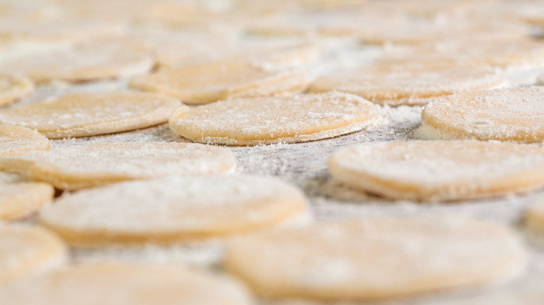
The physical length of the dough round at pixel (374, 259) comes to roughly 70 mm.
